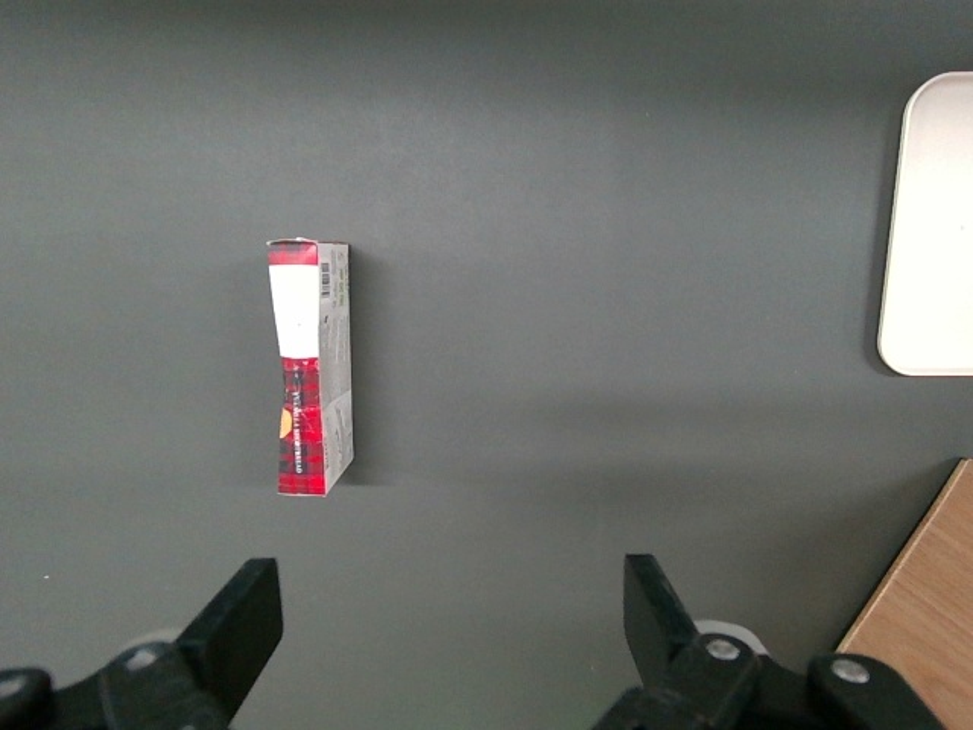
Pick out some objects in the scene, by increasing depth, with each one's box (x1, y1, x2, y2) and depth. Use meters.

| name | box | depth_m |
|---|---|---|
| red and white box | [268, 239, 354, 496] | 0.445 |
| brown wooden board | [838, 459, 973, 730] | 0.546 |
| white tray | [879, 73, 973, 376] | 0.549 |

